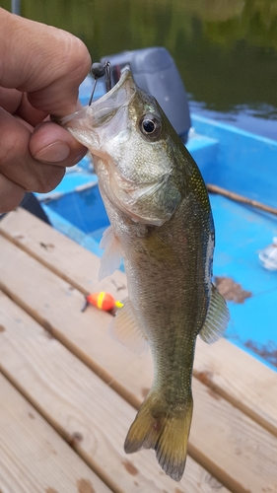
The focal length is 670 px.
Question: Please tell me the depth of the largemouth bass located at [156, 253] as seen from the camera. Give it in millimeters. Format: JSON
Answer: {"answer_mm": 359}

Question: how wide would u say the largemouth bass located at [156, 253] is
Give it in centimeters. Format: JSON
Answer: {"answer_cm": 5.9}

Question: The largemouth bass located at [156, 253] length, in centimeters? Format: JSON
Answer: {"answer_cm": 22.0}

